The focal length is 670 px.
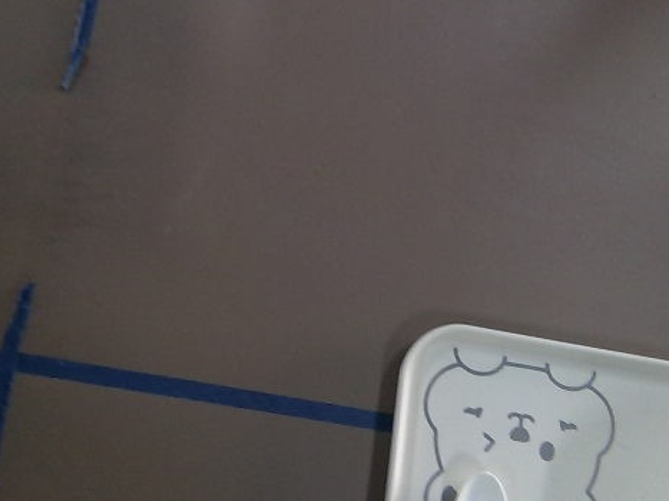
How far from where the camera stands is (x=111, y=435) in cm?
33.9

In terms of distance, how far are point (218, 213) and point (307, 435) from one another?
0.131 m

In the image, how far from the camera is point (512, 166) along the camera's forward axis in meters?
0.404

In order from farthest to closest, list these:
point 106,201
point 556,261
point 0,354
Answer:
point 556,261 → point 106,201 → point 0,354

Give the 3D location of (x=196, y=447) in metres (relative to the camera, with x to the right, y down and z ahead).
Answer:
(-0.072, 0.103, 0.345)

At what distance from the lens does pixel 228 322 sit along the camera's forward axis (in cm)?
35.9

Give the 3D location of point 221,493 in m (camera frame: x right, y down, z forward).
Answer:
(-0.059, 0.127, 0.342)

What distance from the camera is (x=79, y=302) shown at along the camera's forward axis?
0.348 meters

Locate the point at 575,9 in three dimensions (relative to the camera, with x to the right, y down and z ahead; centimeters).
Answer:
(15.3, -15.4, 43.2)

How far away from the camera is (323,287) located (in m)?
0.372

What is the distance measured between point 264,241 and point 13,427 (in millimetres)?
160

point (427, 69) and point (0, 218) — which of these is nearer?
point (0, 218)

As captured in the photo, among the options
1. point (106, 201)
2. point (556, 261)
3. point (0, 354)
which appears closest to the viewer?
point (0, 354)

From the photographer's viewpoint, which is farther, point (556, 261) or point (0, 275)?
point (556, 261)

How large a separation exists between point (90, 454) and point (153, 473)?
0.033m

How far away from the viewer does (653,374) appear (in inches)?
15.37

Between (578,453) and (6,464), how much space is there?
0.305 metres

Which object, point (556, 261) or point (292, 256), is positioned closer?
point (292, 256)

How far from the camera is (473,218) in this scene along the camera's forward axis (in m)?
0.394

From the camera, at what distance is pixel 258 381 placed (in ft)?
1.168

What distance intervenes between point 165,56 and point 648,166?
11.80 inches

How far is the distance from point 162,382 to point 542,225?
0.776 ft

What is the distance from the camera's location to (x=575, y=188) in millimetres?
409
